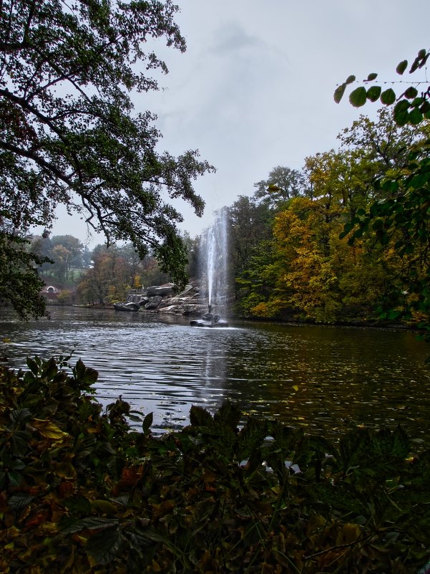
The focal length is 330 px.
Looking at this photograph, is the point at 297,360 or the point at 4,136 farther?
the point at 297,360

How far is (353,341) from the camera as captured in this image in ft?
52.9

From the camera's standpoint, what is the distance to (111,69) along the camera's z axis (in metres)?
6.97

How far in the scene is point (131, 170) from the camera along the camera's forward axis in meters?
7.03

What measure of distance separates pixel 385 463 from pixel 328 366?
30.6 ft

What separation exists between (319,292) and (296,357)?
1891 cm

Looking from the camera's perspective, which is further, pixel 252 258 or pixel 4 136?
pixel 252 258

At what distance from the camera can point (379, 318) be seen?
7.68ft

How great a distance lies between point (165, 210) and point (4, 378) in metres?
5.76

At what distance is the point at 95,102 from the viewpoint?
704 cm

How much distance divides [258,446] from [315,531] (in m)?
0.30

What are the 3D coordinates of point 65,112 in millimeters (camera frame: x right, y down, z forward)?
(-3174, -3705, 6945)

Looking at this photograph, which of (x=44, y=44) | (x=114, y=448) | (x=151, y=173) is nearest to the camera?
(x=114, y=448)

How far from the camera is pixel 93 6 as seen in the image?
6258 mm

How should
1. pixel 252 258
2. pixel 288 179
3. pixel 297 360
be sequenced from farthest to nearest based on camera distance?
pixel 288 179
pixel 252 258
pixel 297 360

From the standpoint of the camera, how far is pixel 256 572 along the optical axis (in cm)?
96

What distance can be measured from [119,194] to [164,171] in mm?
1544

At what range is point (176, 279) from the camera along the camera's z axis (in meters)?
8.07

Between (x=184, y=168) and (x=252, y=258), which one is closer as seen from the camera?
(x=184, y=168)

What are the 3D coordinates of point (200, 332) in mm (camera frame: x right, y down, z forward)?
(-886, 2836, 20266)

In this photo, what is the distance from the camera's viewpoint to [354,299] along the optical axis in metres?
26.7

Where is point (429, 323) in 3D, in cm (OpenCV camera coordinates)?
(144, 24, 219)

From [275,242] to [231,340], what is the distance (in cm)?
2158
